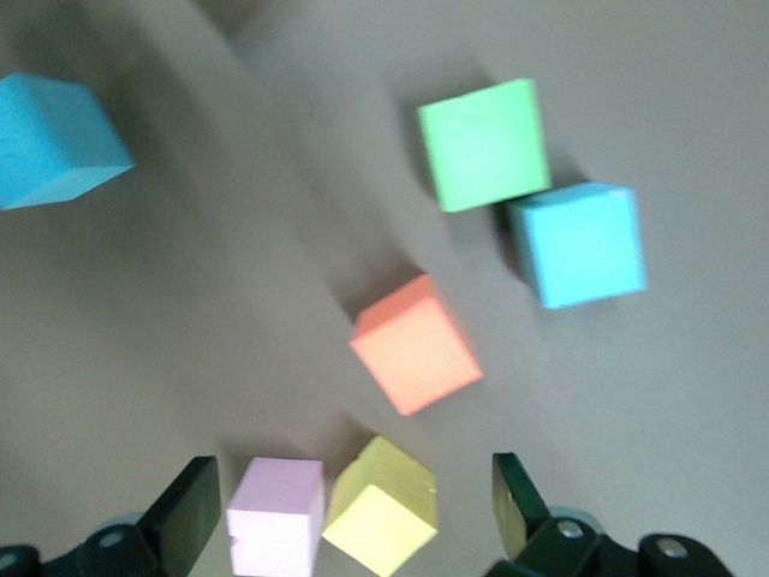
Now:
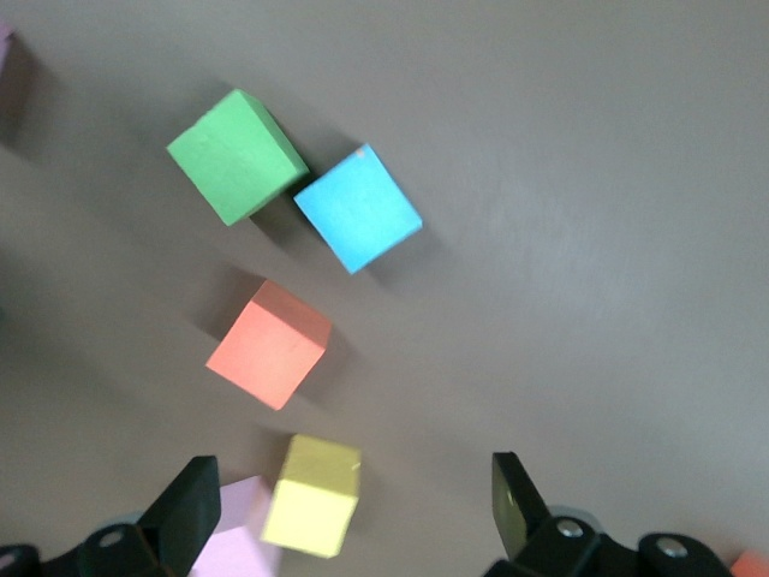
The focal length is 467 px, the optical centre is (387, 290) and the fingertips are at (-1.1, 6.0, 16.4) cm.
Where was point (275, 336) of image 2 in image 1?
[438, 343]
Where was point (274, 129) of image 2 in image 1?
[540, 134]
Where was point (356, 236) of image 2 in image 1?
[571, 275]
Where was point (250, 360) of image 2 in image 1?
[400, 355]
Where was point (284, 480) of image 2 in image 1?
[372, 485]
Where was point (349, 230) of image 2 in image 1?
[567, 266]
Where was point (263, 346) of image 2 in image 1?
[419, 347]
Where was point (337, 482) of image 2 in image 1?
[418, 505]
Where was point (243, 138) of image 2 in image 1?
[506, 130]
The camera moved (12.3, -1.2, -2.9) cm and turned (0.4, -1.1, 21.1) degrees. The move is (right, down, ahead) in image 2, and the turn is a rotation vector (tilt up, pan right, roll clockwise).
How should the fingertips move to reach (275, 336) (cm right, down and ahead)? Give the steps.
In image 1: (438, 343)
Lens distortion: small
With the camera's turn undone = (438, 343) rotated by (-0.4, 1.1, -21.1) degrees = (463, 323)
Disparity in x = 463 − 275 = 188 px
Pixels from centre = 463 − 387 = 76 px
Depth = (focal length × move right − pixels from centre × move ahead) ÷ disparity = (467 × 12.3 − 76 × (-2.9)) ÷ 188 = (5744.1 − (-220.4)) ÷ 188 = 5964.5 ÷ 188 = 31.7 cm
Right of the camera = (x − centre x) × depth ÷ focal length = (275 − 387) × 31.7 ÷ 467 = -7.6 cm
Down from the camera = (y − centre y) × depth ÷ focal length = (336 − 290) × 31.7 ÷ 467 = 3.1 cm
From the fingertips = (right, down, depth) − fingertips = (-7.6, 3.1, 31.7) − (-1.1, 6.0, 16.4) = (-6.5, -2.9, 15.3) cm
Between the fingers? no
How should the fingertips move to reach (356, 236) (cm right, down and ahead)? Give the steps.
In image 1: (571, 275)
Lens distortion: small
With the camera's turn undone = (571, 275) rotated by (-0.4, 1.1, -21.1) degrees = (564, 211)
Disparity in x = 564 − 356 = 208 px
Pixels from centre = 564 − 387 = 177 px
Depth = (focal length × move right − pixels from centre × move ahead) ÷ disparity = (467 × 12.3 − 177 × (-2.9)) ÷ 208 = (5744.1 − (-513.3)) ÷ 208 = 6257.4 ÷ 208 = 30.1 cm
Right of the camera = (x − centre x) × depth ÷ focal length = (356 − 387) × 30.1 ÷ 467 = -2.0 cm
Down from the camera = (y − centre y) × depth ÷ focal length = (236 − 290) × 30.1 ÷ 467 = -3.5 cm
From the fingertips = (right, down, depth) − fingertips = (-2.0, -3.5, 30.1) − (-1.1, 6.0, 16.4) = (-0.9, -9.5, 13.7) cm
Between the fingers? no
